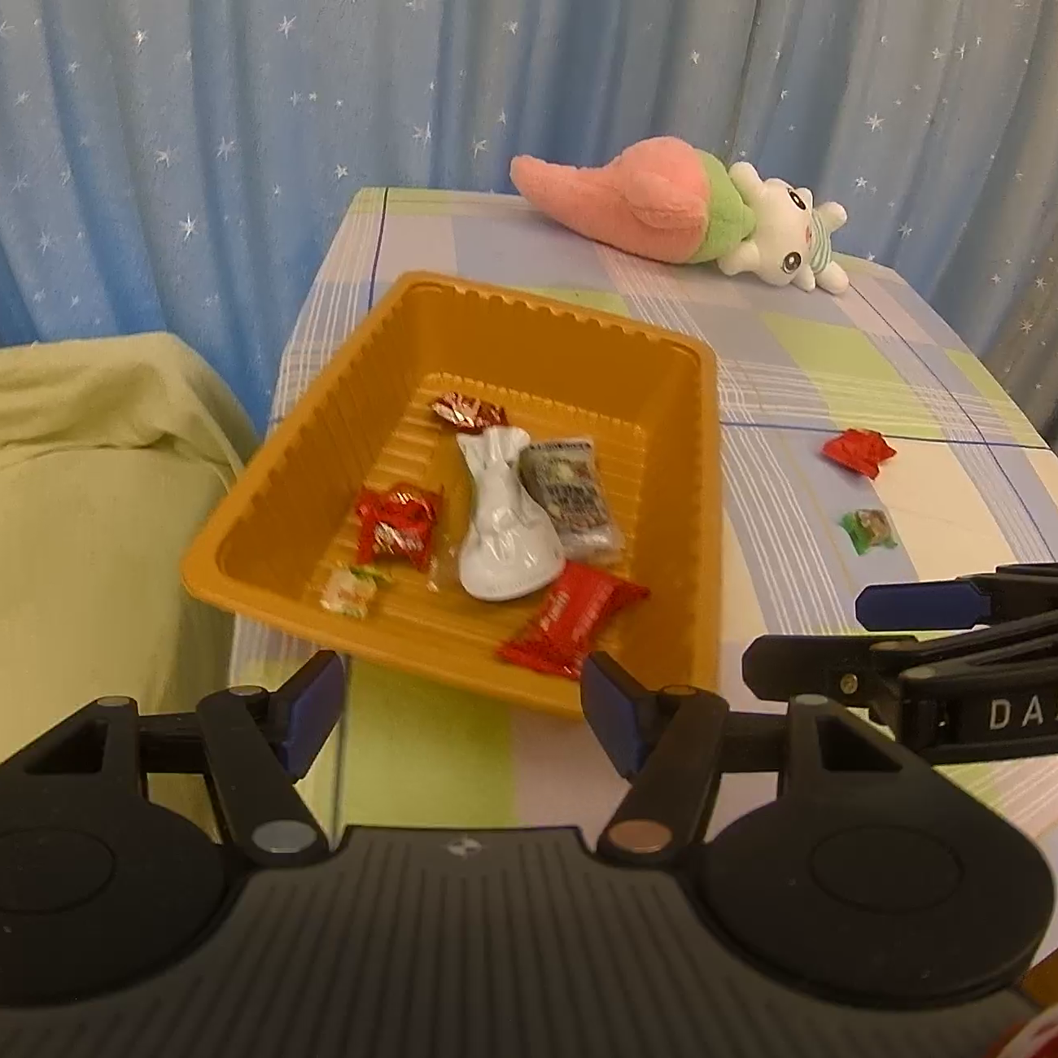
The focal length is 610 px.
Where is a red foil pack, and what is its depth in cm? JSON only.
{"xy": [393, 524], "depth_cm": 30.6}
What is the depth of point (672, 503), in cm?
30.8
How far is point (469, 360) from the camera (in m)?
0.41
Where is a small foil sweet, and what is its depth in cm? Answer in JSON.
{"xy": [466, 410], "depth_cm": 37.1}
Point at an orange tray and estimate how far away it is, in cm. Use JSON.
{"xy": [332, 407], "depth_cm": 30.9}
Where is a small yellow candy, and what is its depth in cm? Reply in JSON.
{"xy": [349, 588], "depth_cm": 28.8}
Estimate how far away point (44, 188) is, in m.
0.66
